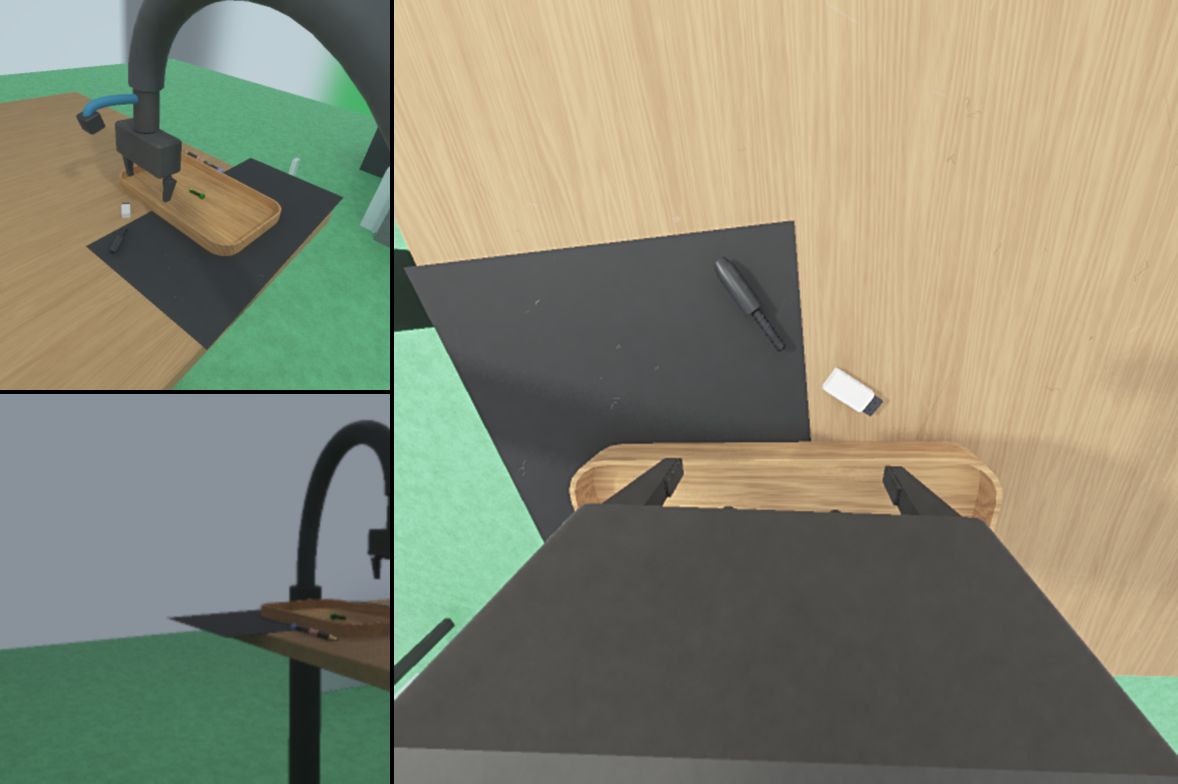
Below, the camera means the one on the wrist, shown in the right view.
spatial distance the surface at x=1010, y=309 to the plug seen at x=851, y=392: 11 cm
the surface at x=498, y=416 distance to camera: 23 cm
depth reading for the plug seen at x=851, y=392: 19 cm
the surface at x=411, y=104 camera range: 16 cm
estimated depth of the surface at x=1148, y=525: 23 cm
camera-nearest of the surface at x=1010, y=309 and the surface at x=607, y=415: the surface at x=1010, y=309
measured depth of the surface at x=795, y=419: 21 cm
the surface at x=572, y=326 depth value: 20 cm
